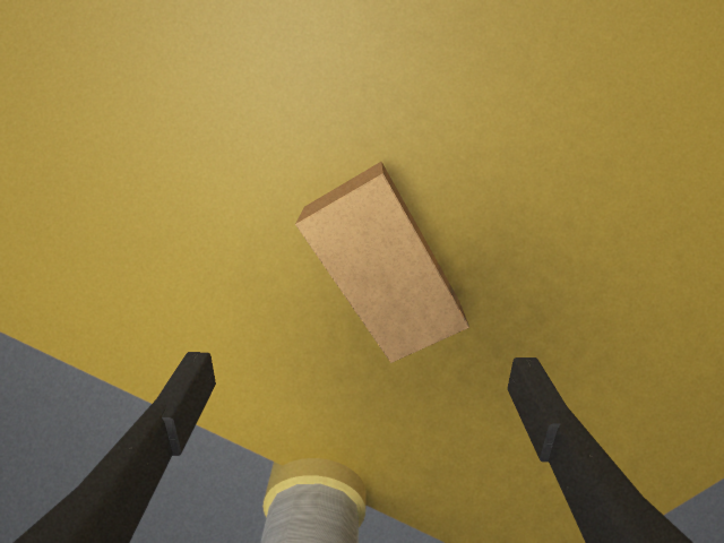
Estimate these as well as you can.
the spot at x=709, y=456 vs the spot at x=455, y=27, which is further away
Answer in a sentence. Of the pair the spot at x=709, y=456 and the spot at x=455, y=27, the one farther out is the spot at x=709, y=456.
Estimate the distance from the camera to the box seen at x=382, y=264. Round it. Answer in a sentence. From the viewpoint of this photo, the box seen at x=382, y=264 is 0.23 m away.
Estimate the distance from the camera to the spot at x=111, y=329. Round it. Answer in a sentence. The spot at x=111, y=329 is at a depth of 0.30 m.
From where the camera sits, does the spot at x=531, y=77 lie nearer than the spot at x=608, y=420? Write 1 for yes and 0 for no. 1
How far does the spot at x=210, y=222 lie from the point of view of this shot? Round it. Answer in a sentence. As far as I can tell, the spot at x=210, y=222 is 0.26 m from the camera.
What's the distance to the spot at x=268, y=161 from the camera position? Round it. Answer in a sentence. The depth of the spot at x=268, y=161 is 0.24 m.
